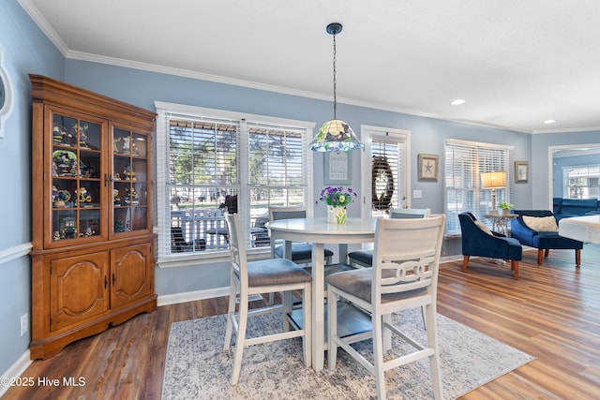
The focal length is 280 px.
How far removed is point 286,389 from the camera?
5.30 ft

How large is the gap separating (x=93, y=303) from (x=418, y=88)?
13.2 ft

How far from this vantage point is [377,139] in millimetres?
4195

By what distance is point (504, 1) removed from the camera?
1932mm

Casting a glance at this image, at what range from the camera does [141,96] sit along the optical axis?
112 inches

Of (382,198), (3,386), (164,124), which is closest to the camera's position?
(3,386)

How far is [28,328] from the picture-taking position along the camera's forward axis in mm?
1881

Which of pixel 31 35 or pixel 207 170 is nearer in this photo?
pixel 31 35

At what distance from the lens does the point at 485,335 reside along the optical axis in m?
2.22

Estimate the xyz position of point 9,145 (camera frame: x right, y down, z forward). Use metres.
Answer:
(-1.79, -0.34, 1.74)

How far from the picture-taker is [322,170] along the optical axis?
3.73m

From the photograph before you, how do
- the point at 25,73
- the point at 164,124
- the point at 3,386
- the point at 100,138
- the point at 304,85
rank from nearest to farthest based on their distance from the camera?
the point at 3,386 → the point at 25,73 → the point at 100,138 → the point at 164,124 → the point at 304,85

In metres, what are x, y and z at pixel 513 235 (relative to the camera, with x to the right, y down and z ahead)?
(3.80, 0.63, 5.02)

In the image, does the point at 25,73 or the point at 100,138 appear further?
the point at 100,138

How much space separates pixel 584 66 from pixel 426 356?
346 cm

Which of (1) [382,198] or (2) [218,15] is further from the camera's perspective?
(1) [382,198]

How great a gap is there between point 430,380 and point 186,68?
11.2 ft

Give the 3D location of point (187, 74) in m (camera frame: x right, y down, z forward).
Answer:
(-1.21, -1.35, 3.02)

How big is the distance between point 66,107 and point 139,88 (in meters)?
0.91

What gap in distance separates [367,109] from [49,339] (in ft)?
13.6

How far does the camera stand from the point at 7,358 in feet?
5.47

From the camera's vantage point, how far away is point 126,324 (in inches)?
95.5

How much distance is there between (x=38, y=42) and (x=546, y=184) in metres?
7.85
